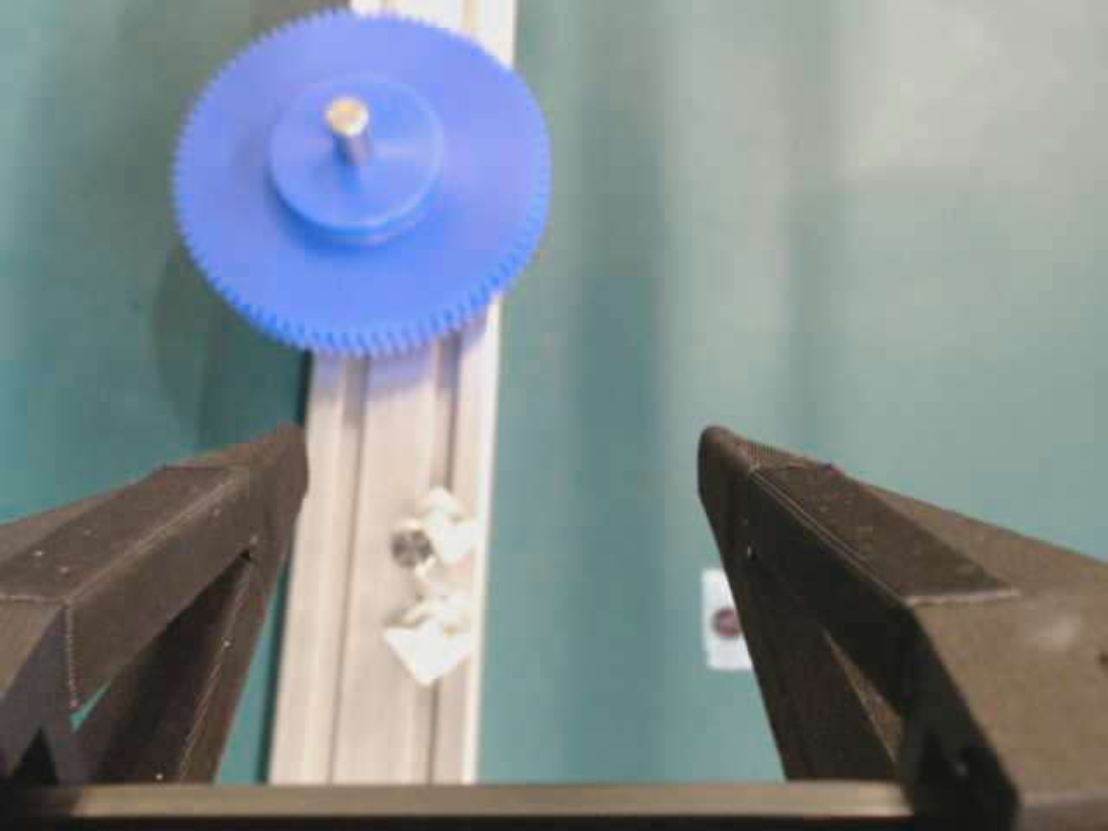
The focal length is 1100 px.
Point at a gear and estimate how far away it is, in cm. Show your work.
Location: (364, 165)
Opposite edges: (175, 165), (547, 204)
Size in the image = √((547 − 175)² + (204 − 165)²) = 374 px
Actual size ≈ 12.0 cm
Depth = focal length × actual size ÷ size in the image = 1100 × 12.0 ÷ 374 = 35.3 cm
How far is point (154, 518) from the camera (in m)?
0.117
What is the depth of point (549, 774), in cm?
35.0
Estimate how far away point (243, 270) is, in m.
0.342
